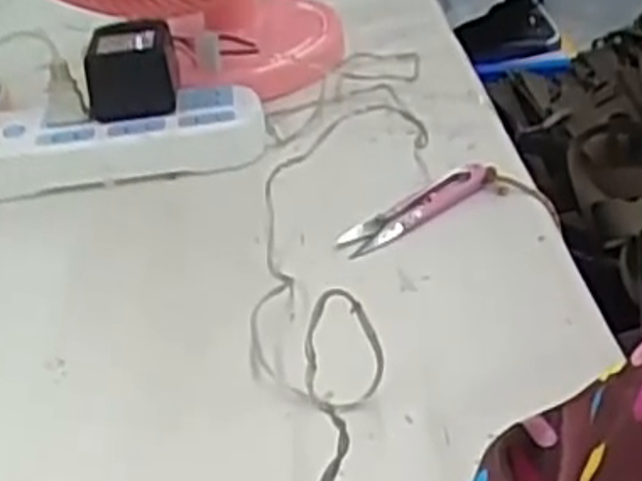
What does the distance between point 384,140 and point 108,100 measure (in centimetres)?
17.6

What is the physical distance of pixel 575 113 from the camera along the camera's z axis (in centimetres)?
102.0

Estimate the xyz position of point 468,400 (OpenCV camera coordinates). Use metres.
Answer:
(0.062, 0.067, 0.418)

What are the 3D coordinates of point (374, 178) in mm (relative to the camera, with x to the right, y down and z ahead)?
(32, -37, 595)

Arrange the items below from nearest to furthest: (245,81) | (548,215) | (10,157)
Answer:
1. (548,215)
2. (10,157)
3. (245,81)

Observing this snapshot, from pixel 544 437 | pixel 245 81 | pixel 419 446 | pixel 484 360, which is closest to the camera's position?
pixel 544 437

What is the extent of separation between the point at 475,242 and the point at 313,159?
0.317 feet

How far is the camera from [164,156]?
2.007ft

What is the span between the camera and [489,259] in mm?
508

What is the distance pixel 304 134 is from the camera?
65.4 cm

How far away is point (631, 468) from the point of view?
294mm

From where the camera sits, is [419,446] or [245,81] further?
[245,81]

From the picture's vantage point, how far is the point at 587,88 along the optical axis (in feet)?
3.611

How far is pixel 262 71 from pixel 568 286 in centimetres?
30.1

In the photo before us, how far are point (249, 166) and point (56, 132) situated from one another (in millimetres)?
118

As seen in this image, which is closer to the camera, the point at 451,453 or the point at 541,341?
the point at 451,453

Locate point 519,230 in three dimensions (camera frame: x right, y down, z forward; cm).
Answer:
(10.5, -0.5, 52.4)

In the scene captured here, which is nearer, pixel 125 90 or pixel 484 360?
pixel 484 360

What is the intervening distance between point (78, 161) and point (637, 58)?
26.21 inches

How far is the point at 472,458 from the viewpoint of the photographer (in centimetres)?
39.3

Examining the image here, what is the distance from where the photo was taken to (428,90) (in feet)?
2.265

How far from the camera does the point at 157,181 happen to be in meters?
0.618
